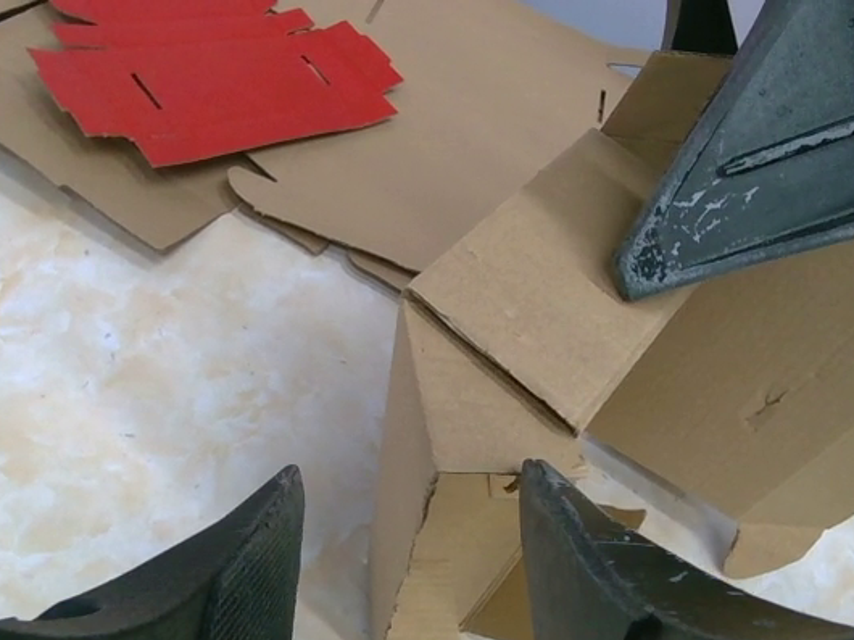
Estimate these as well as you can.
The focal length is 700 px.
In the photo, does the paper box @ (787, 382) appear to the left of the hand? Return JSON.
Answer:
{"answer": false}
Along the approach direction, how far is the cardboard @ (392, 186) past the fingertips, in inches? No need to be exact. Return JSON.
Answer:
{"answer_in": 12}
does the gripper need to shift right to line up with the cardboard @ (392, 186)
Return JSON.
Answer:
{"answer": false}
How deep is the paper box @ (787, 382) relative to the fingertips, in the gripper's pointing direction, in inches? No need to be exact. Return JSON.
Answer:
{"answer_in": 3}
